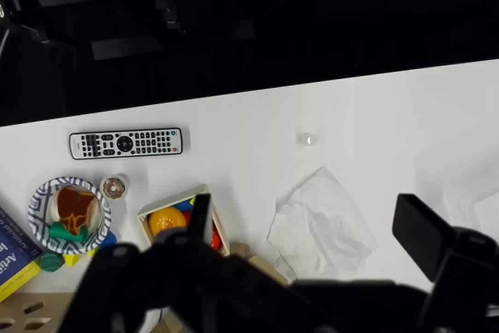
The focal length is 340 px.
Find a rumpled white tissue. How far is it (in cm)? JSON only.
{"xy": [324, 227], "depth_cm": 70.8}
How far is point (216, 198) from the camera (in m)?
0.687
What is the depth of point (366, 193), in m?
0.705
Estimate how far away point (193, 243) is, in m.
0.114
